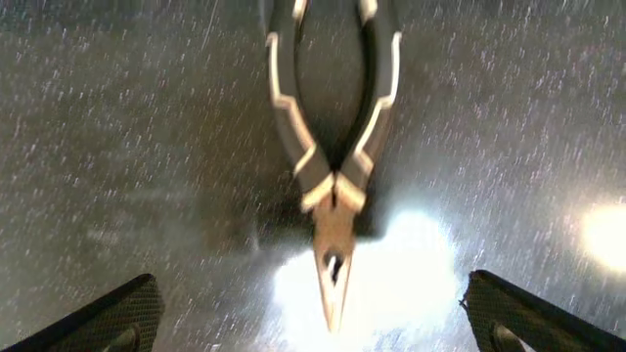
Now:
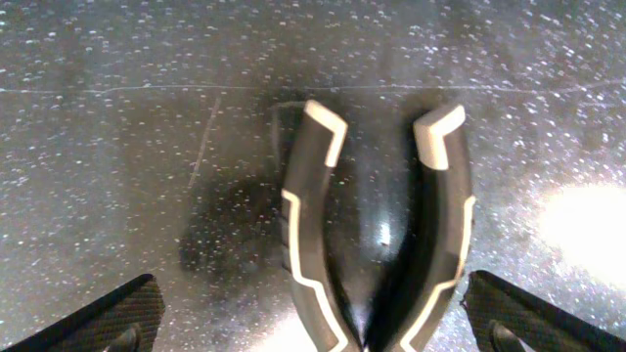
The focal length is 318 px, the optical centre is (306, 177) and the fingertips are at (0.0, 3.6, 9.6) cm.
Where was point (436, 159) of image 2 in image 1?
[369, 6]
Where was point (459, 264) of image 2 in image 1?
[393, 85]
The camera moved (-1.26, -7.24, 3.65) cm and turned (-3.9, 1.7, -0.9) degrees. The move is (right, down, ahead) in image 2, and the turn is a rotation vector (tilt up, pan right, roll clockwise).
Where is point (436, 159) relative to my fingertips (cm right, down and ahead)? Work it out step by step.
Match in image 1: (369, 6)
Lens distortion: small
Corrected for the turn = (369, 6) rotated by (3.9, -1.7, 0.9) degrees = (365, -21)
Disparity in y = -21 - 159 = -180 px
Pixels from centre = -21 - 177 = -198 px
Depth = (focal length * move down - pixels from centre * move ahead) / disparity = (318 * (-7.24) - (-198) * 3.65) / (-180) = (-2302.32 - (-722.7)) / (-180) = -1579.62 / (-180) = 8.8 cm
Right of the camera = (x - centre x) * depth / focal length = (436 - 306) * 8.8 / 318 = 3.6 cm
Down from the camera = (y - centre y) * depth / focal length = (159 - 177) * 8.8 / 318 = -0.5 cm
From the fingertips = (right, down, depth) - fingertips = (3.6, -0.5, 8.8) - (0.0, 3.6, 9.6) = (3.6, -4.1, -0.8) cm
Would closing now pinch that exact spot? no
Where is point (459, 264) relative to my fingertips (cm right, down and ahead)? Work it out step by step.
Match in image 1: (393, 85)
Lens distortion: small
Corrected for the turn = (393, 85) rotated by (3.9, -1.7, 0.9) degrees = (386, 63)
Disparity in y = 63 - 264 = -201 px
Pixels from centre = 63 - 177 = -114 px
Depth = (focal length * move down - pixels from centre * move ahead) / disparity = (318 * (-7.24) - (-114) * 3.65) / (-201) = (-2302.32 - (-416.1)) / (-201) = -1886.22 / (-201) = 9.4 cm
Right of the camera = (x - centre x) * depth / focal length = (459 - 306) * 9.4 / 318 = 4.5 cm
Down from the camera = (y - centre y) * depth / focal length = (264 - 177) * 9.4 / 318 = 2.6 cm
From the fingertips = (right, down, depth) - fingertips = (4.5, 2.6, 9.4) - (0.0, 3.6, 9.6) = (4.5, -1.0, -0.2) cm
Would closing now pinch that exact spot? maybe
